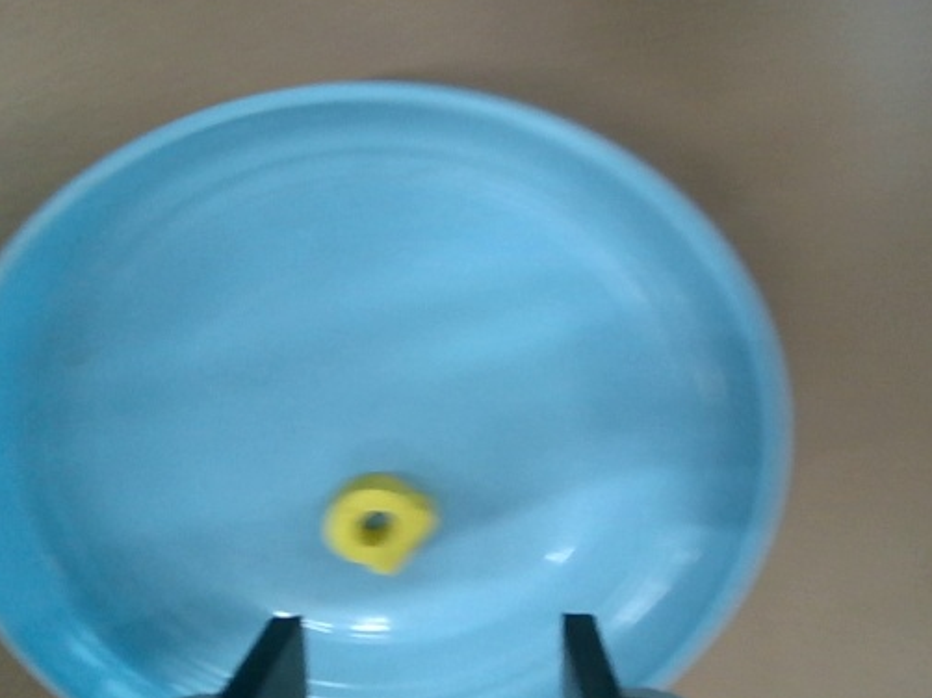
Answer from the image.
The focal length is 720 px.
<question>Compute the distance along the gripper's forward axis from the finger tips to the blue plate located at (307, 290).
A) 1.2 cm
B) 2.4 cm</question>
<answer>A</answer>
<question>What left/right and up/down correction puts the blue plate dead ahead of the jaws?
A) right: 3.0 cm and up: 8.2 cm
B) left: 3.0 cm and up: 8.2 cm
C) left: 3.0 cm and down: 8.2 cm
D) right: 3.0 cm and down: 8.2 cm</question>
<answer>B</answer>
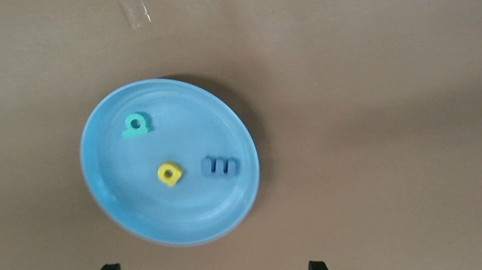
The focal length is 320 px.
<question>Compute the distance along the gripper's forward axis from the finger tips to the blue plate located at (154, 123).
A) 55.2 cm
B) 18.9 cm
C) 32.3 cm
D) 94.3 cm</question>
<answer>B</answer>
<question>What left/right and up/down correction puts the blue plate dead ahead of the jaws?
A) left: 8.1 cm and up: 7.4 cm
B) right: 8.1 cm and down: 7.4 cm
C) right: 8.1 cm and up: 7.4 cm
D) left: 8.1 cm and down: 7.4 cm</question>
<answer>A</answer>
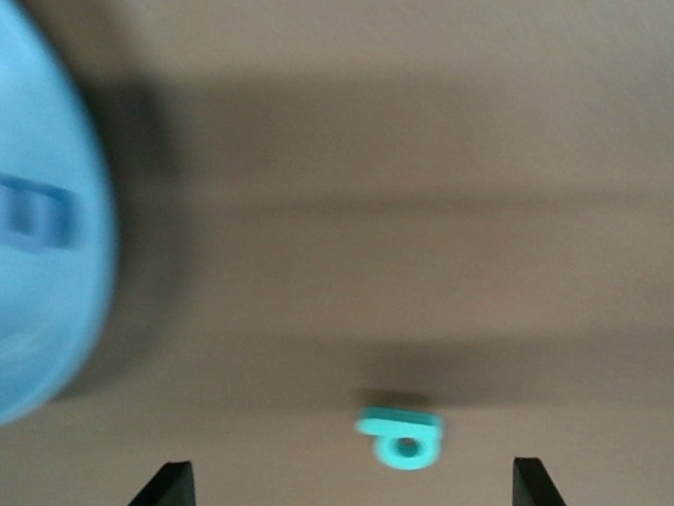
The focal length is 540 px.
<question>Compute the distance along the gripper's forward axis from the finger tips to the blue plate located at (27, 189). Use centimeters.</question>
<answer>2.1 cm</answer>
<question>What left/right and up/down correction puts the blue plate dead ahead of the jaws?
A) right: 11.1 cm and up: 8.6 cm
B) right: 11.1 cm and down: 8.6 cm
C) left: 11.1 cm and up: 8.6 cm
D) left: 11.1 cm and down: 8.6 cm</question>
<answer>C</answer>
